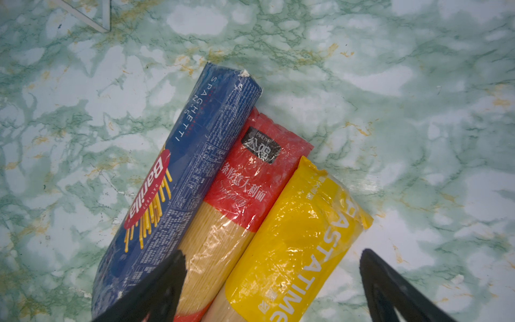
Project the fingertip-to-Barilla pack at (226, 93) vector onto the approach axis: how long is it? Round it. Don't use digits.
eleven centimetres
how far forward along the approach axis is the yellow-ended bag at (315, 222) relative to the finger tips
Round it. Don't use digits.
six centimetres
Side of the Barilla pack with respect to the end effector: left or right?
left
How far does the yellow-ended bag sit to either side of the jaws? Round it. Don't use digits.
right four centimetres
